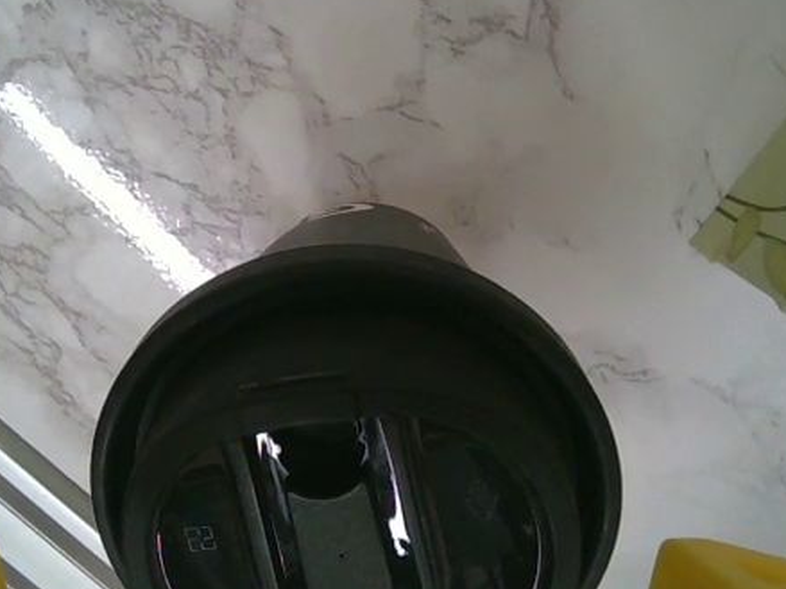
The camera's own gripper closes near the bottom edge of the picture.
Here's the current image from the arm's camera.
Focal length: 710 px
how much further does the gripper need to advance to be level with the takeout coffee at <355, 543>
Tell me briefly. Roughly 10 millimeters.
